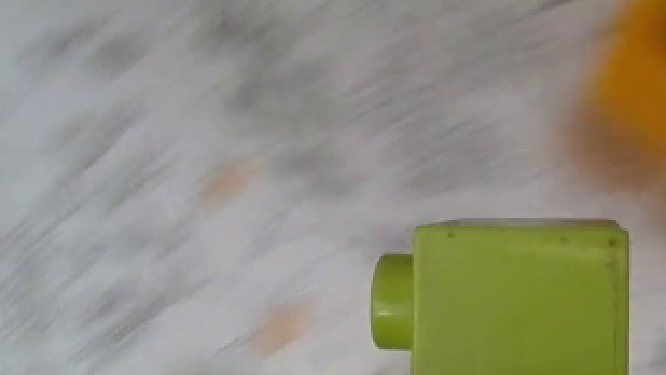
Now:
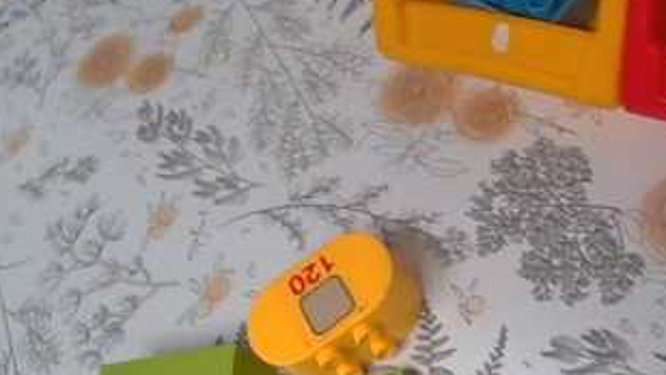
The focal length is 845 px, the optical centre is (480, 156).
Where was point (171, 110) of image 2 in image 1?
[254, 13]
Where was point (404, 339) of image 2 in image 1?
out of view
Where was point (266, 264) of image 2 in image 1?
[354, 314]
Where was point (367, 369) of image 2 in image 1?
out of view
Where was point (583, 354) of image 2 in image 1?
out of view
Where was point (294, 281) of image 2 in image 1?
out of view
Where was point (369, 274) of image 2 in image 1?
out of view
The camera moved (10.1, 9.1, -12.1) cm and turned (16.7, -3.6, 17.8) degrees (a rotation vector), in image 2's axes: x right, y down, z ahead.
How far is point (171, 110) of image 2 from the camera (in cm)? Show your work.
In image 1: (254, 13)
Lens distortion: small
With the camera's turn undone = (254, 13) rotated by (-16.7, 3.6, -17.8) degrees = (314, 325)
Disparity in y = 325 − 110 = 215 px
Pixels from centre = 325 − 156 = 169 px
Depth = (focal length × move down − pixels from centre × move ahead) / disparity = (845 × 9.1 − 169 × (-12.1)) / 215 = (7689.5 − (-2044.9)) / 215 = 9734.4 / 215 = 45.3 cm
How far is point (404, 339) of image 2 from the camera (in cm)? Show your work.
In image 1: out of view, so can't triangulate
Depth by eye ≈ 33.3 cm
